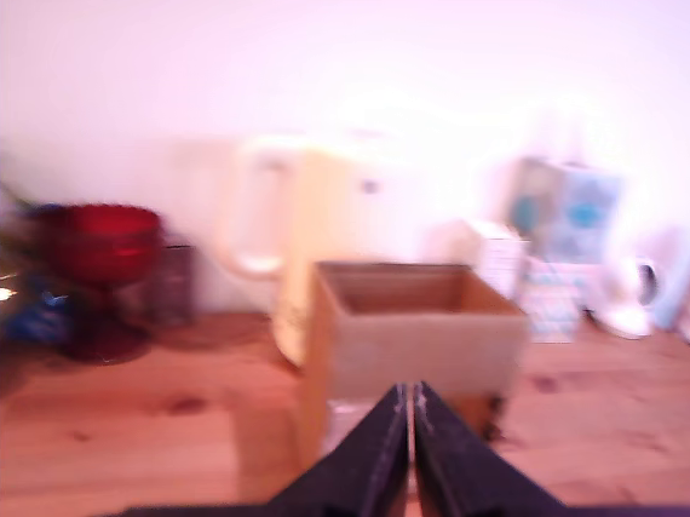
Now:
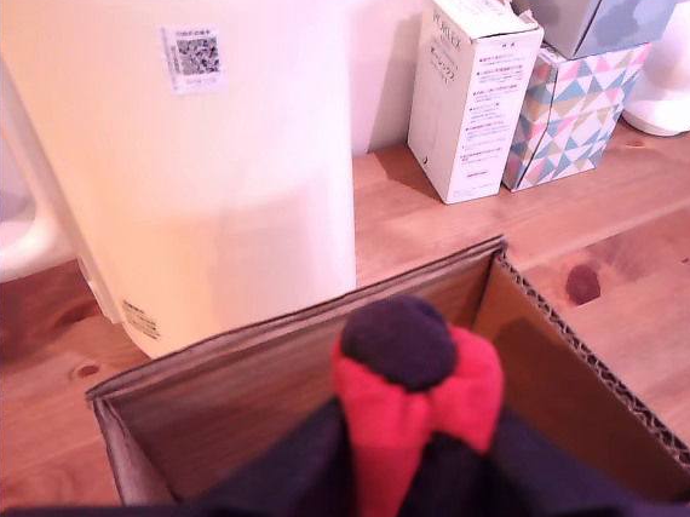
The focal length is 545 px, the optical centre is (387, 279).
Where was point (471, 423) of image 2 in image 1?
moved
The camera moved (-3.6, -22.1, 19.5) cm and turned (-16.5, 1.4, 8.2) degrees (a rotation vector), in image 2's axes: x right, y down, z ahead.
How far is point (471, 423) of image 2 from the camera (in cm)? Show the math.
In image 1: it moved, so can't triangulate
Estimated depth: about 9.3 cm
